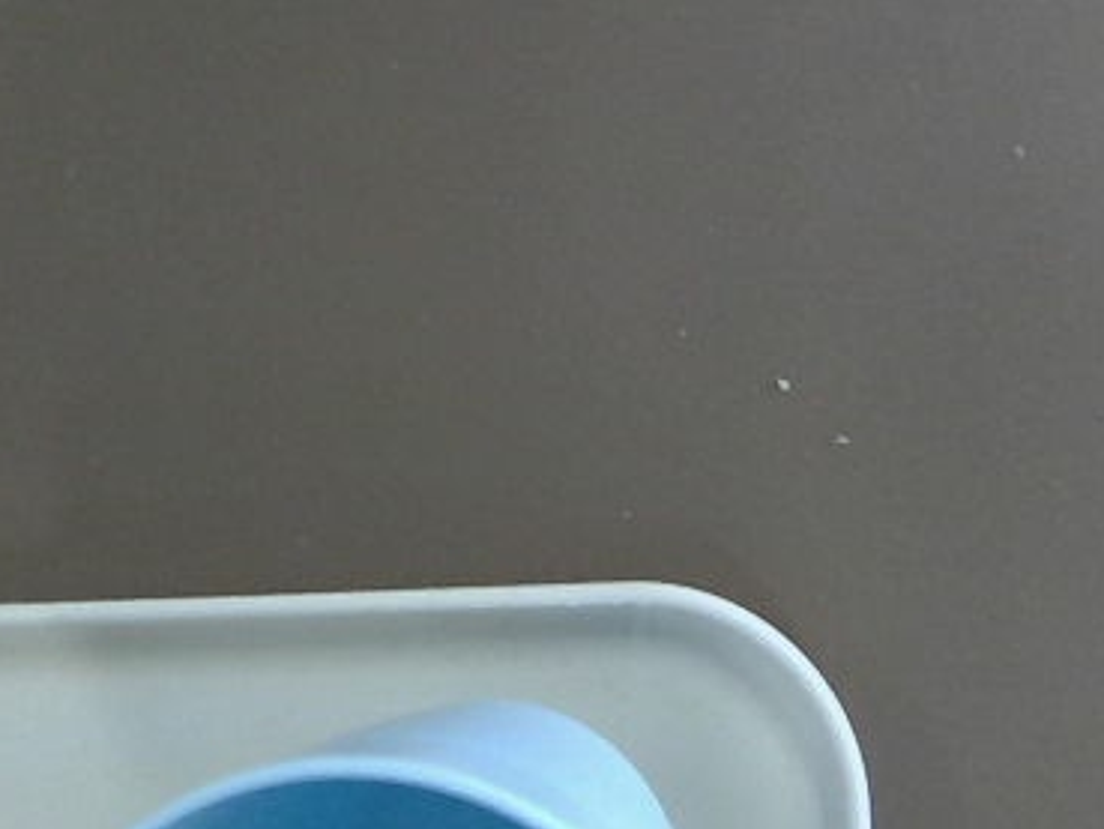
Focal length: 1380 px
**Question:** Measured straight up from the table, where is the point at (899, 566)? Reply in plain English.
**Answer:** Its height is 0.0 centimetres.

